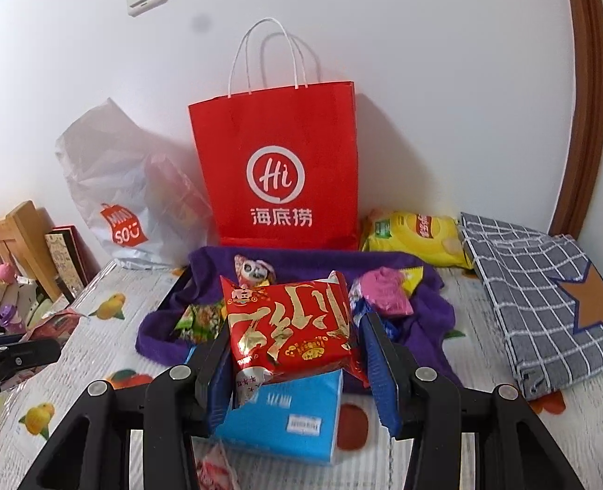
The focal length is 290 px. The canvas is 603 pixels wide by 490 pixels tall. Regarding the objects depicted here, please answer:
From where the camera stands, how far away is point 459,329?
31.5cm

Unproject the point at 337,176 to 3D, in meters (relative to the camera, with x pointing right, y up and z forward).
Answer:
(0.047, 0.090, 0.369)

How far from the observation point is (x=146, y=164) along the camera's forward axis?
391mm

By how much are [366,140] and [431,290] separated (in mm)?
275

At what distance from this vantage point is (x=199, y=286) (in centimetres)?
42.0

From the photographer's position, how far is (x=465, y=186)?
46.7 cm

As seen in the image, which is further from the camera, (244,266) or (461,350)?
(244,266)

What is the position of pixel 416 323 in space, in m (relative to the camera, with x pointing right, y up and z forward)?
(0.128, -0.088, 0.296)

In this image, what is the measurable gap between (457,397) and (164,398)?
7.7 cm

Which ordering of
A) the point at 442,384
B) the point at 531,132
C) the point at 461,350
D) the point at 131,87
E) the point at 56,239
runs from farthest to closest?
the point at 56,239 > the point at 131,87 > the point at 531,132 > the point at 461,350 > the point at 442,384

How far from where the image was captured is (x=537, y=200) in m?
0.444

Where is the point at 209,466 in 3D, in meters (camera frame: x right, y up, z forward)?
(-0.079, -0.188, 0.182)

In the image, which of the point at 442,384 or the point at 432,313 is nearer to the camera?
the point at 442,384

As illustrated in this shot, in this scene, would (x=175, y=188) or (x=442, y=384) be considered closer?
(x=442, y=384)

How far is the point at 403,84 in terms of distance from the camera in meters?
0.399

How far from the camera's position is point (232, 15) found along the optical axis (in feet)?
1.206

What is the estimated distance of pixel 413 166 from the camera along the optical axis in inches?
18.52

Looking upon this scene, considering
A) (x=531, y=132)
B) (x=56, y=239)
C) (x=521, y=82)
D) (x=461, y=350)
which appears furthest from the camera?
(x=56, y=239)

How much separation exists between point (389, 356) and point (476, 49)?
51.7 centimetres

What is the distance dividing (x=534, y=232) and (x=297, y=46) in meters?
0.561

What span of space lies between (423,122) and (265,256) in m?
0.349

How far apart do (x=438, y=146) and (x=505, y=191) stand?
6.81 inches

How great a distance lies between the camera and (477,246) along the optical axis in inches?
14.57
